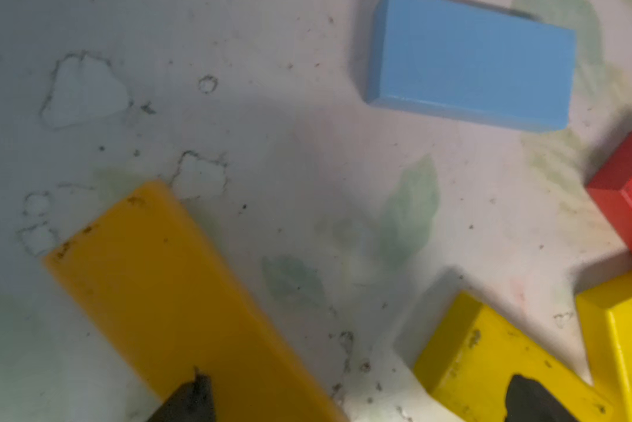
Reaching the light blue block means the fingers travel 2.9 cm right, 5.9 cm up and 4.6 cm forward.
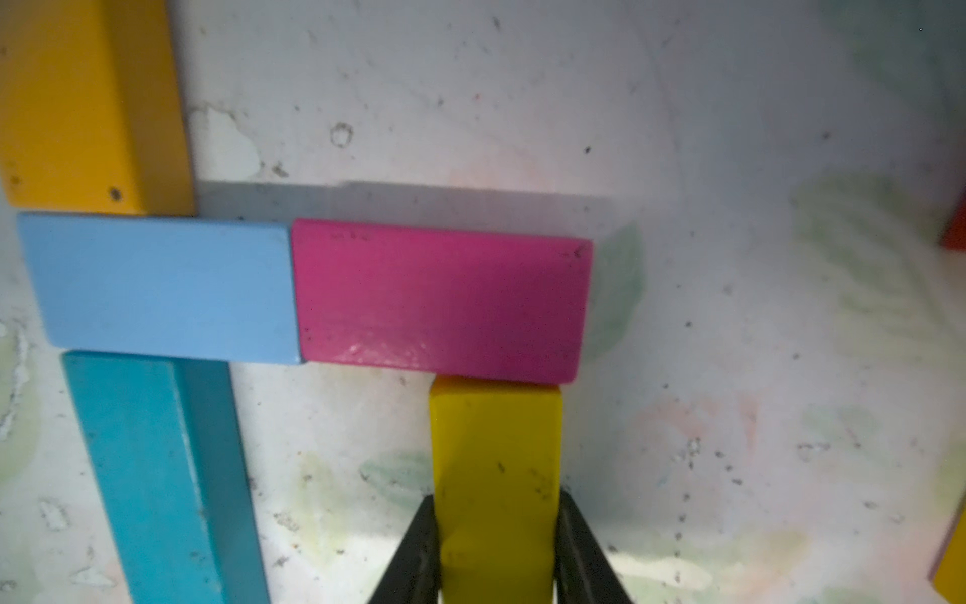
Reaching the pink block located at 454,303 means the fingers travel 0.7 cm left, 5.8 cm up and 0.1 cm back.
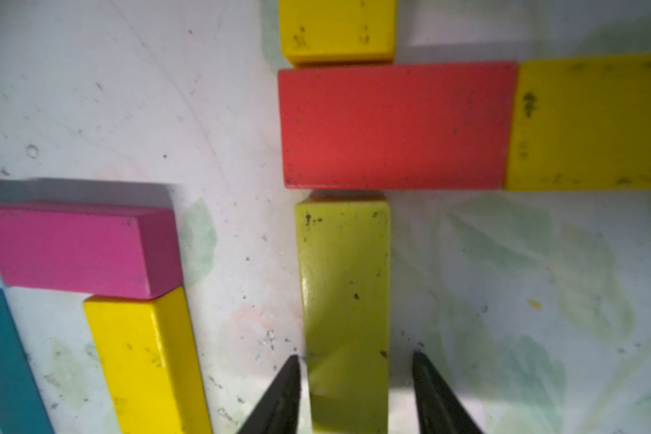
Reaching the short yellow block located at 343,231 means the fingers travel 0.2 cm left, 5.4 cm up and 0.1 cm back.
